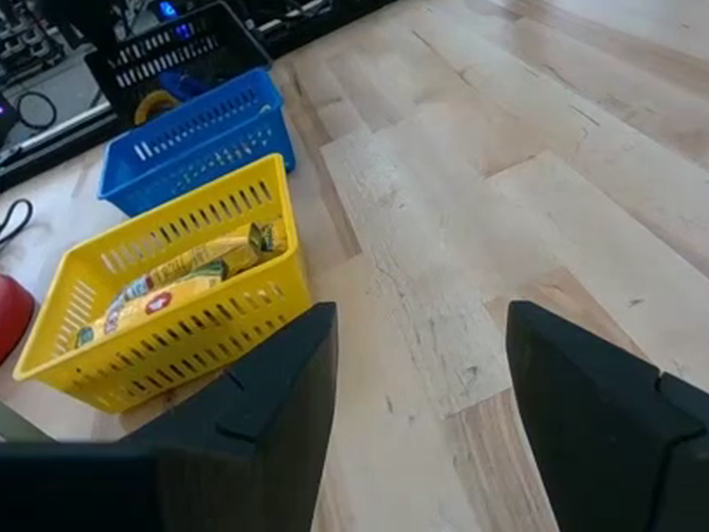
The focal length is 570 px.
**How far to the left or right of where the gripper is pointing is the yellow basket at pixel (157, 354)?
Options: left by 121 millimeters | right by 121 millimeters**
left by 121 millimeters

**How far across, left or right, is the blue basket at pixel (223, 136) from the jaws?
Options: right by 122 millimeters | left by 122 millimeters**
left by 122 millimeters

**How far past the fingertips, in the pointing direction, is the yellow basket at pixel (157, 354)?
Options: 263 millimeters | 462 millimeters | 150 millimeters**
150 millimeters

